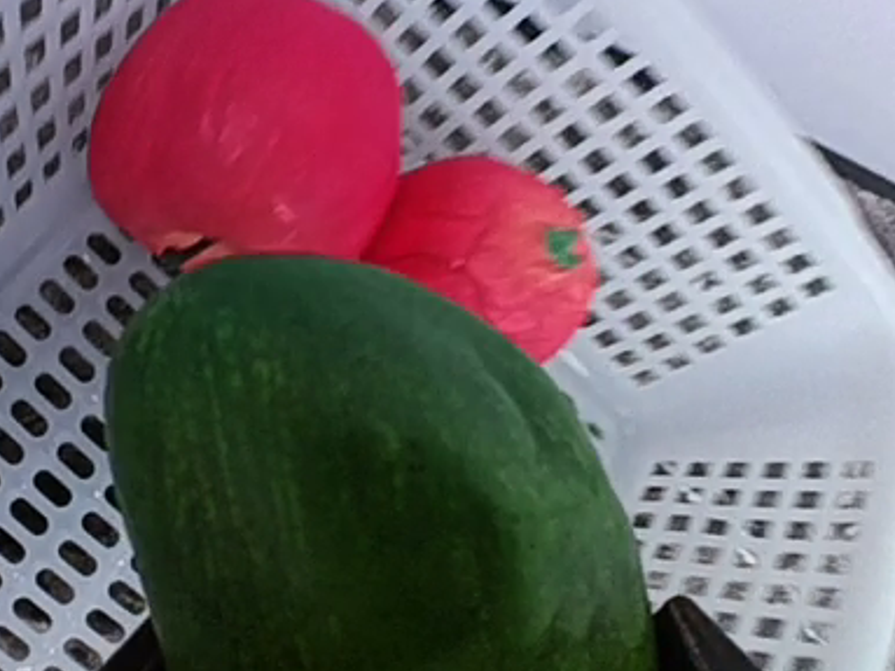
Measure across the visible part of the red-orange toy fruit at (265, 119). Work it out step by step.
Real size ≈ 7.0 cm
Edges: (94, 119), (400, 119)
Size in pixels = 400 - 94 = 306 px
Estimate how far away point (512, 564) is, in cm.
6.7
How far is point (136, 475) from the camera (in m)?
0.070
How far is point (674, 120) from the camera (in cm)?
21.2
